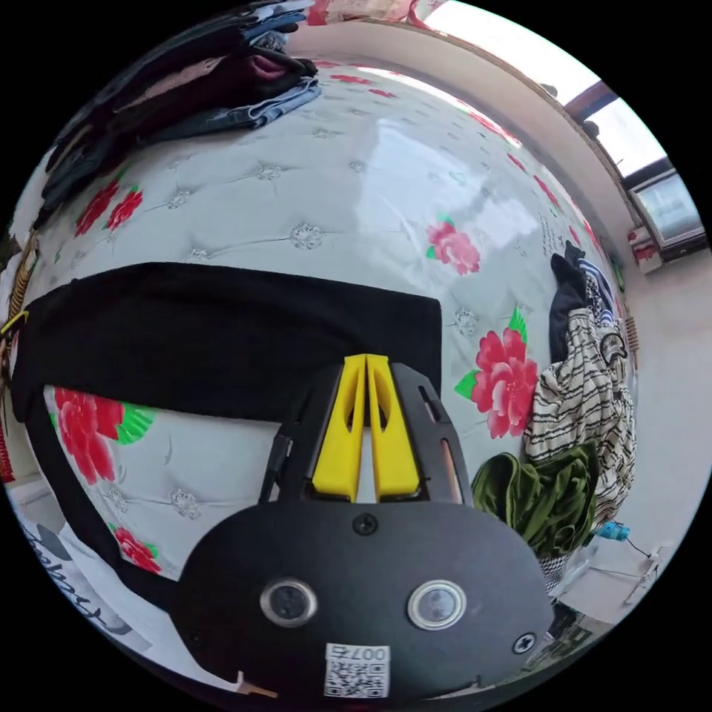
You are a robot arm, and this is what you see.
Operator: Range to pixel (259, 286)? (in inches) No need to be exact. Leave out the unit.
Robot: 7
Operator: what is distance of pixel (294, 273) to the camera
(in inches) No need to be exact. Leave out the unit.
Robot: 7
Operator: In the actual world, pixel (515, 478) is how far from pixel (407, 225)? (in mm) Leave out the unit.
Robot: 352
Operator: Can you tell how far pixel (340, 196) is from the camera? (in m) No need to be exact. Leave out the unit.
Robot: 0.21
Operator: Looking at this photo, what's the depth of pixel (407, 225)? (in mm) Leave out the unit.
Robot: 221
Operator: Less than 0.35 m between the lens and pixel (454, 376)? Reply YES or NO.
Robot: YES
